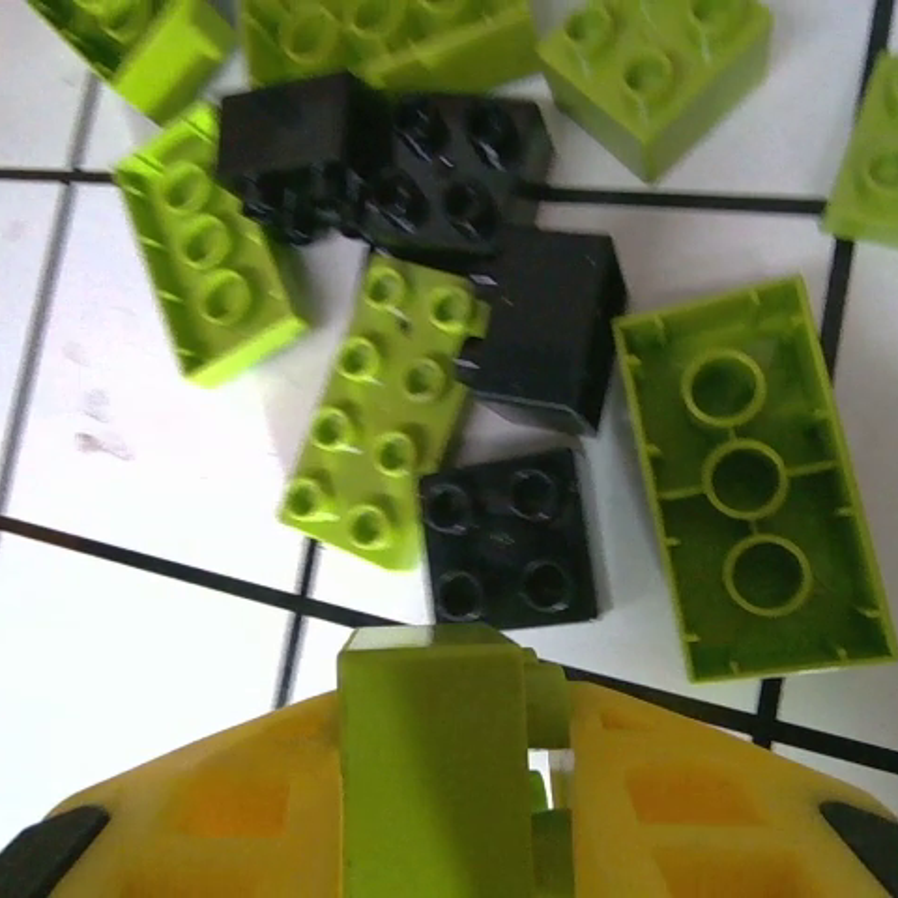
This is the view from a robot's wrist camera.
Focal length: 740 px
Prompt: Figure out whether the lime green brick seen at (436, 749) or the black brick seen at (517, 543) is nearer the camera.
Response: the lime green brick

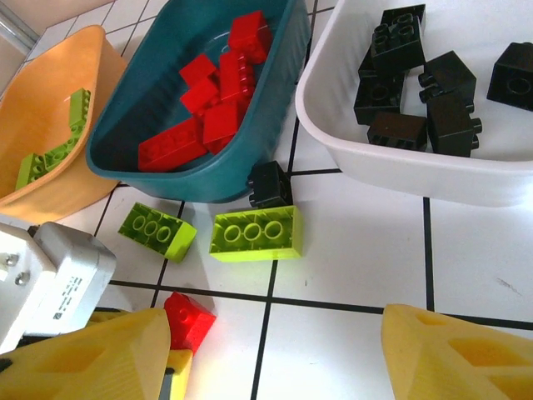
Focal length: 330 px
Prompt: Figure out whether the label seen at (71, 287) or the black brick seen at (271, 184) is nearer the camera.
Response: the label

